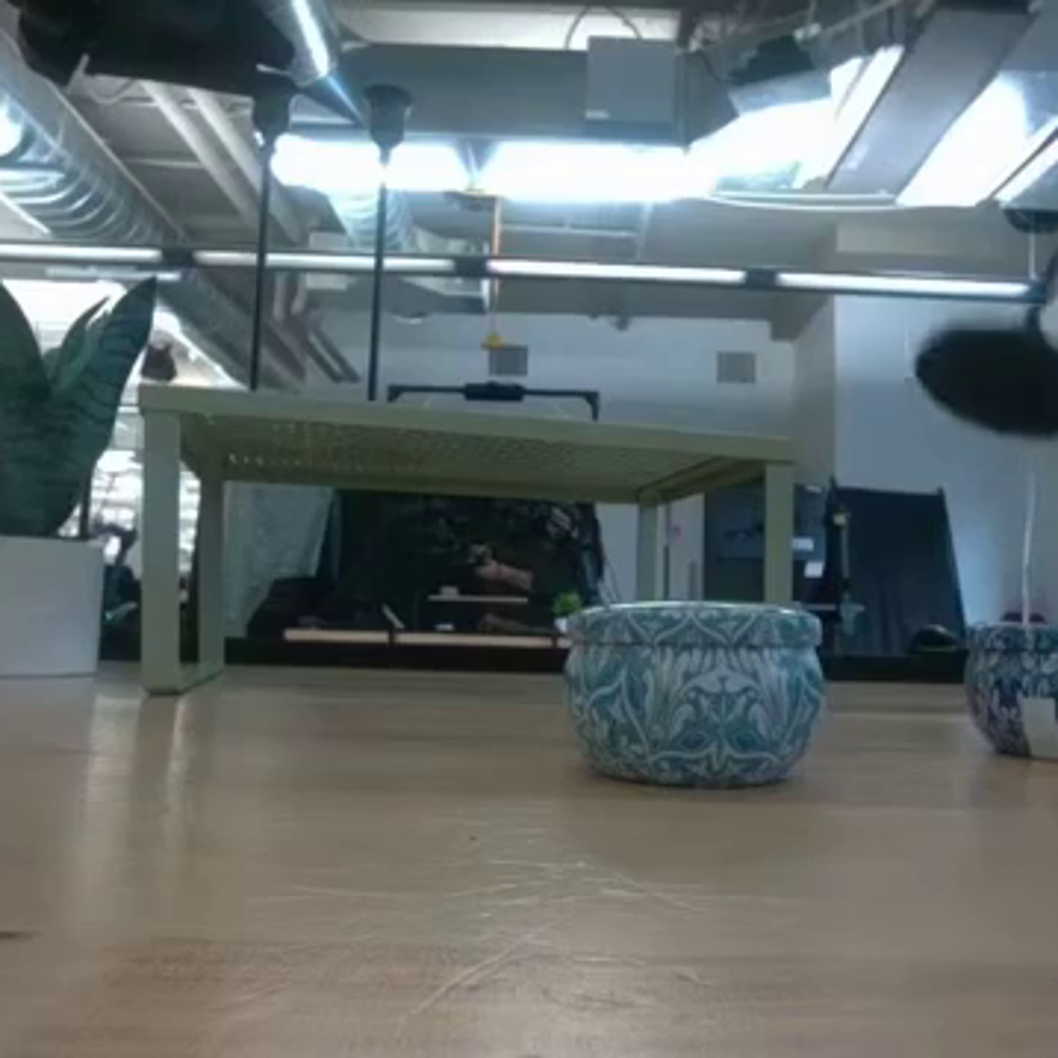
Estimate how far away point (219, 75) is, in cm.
45.0
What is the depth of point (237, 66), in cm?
45.3
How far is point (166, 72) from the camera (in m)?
0.441
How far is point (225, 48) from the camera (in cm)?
40.4
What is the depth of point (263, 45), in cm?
41.2
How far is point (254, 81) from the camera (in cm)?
45.8
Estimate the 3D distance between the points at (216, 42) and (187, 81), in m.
0.059
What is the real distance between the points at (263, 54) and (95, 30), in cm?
8.5
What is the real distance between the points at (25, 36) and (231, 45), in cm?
11.8
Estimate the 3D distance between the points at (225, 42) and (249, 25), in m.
0.014
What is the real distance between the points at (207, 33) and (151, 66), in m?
0.062
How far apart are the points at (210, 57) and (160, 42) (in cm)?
2.2
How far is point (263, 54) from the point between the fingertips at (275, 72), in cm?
3.1
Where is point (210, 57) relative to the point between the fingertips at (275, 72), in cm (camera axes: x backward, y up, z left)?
-0.6, 1.0, 3.2
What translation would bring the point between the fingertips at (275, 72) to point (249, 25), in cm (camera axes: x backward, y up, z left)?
3.7, 0.2, 0.0
